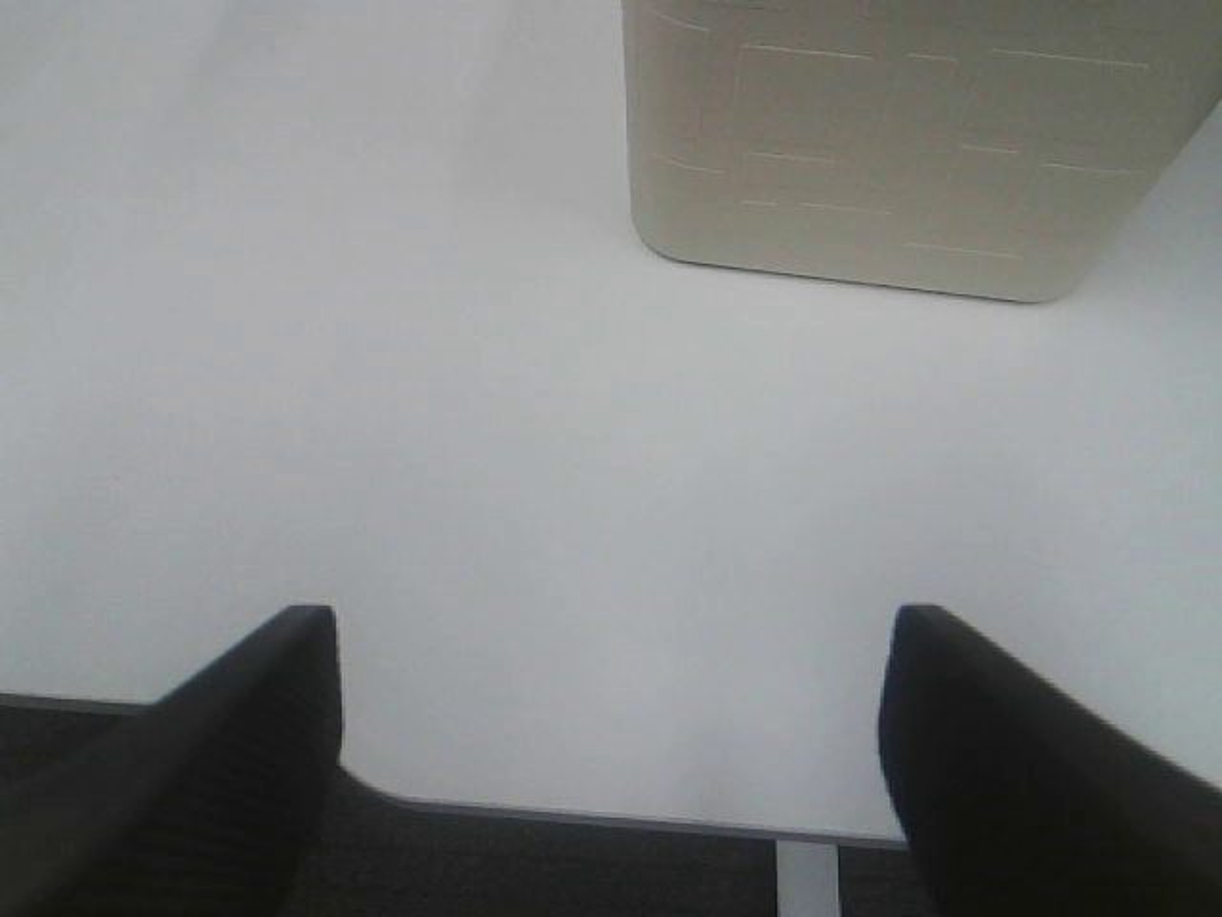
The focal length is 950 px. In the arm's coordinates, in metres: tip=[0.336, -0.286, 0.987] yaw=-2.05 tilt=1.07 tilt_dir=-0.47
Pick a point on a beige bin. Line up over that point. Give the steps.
Beige bin: pixel (898, 134)
Where the gripper would land: below the picture
Gap right in the picture: about 0.110 m
Gap up in the picture: about 0.261 m
Picture right, in the arm's axes = (cos(yaw), sin(yaw)) = (cos(-2.05), sin(-2.05)) = (-0.461, -0.887)
Picture up, in the arm's axes = (-sin(yaw), cos(yaw)) = (0.887, -0.461)
Move = gap right * picture right + gap up * picture up = 0.110 * (-0.461, -0.887) + 0.261 * (0.887, -0.461) = (0.181, -0.218) m
Target = tip + move = (0.336, -0.286) + (0.181, -0.218) = (0.517, -0.504) m
Distance to move = sqrt(0.181^2 + (-0.218)^2) = 0.283 m
Lined up before moving (within 0.02 m)? 0.283 >= 0.02, so no
